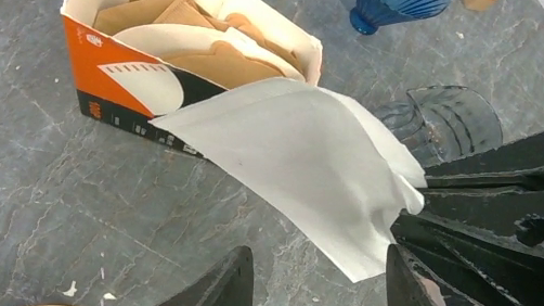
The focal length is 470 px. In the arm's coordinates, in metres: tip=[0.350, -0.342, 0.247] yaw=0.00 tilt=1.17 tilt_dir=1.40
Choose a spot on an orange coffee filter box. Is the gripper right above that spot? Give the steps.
Orange coffee filter box: pixel (177, 38)
Spot straight below the gripper: (207, 295)
Gap right in the image ≈ -0.041 m
Gap up in the image ≈ 0.151 m
Image right, in the arm's axes = (cos(yaw), sin(yaw)) = (cos(0.00), sin(0.00)) = (1.000, 0.000)
Image up, in the arm's axes = (-sin(yaw), cos(yaw)) = (0.000, 1.000)
Move = gap right * image right + gap up * image up = -0.041 * (1.000, 0.000) + 0.151 * (0.000, 1.000) = (-0.041, 0.151) m
New position = tip + move = (0.350, -0.342) + (-0.041, 0.151) = (0.309, -0.191) m
Length of the move = sqrt((-0.041)^2 + 0.151^2) = 0.156 m
Lined up (within 0.02 m)? 0.156 >= 0.02, so no
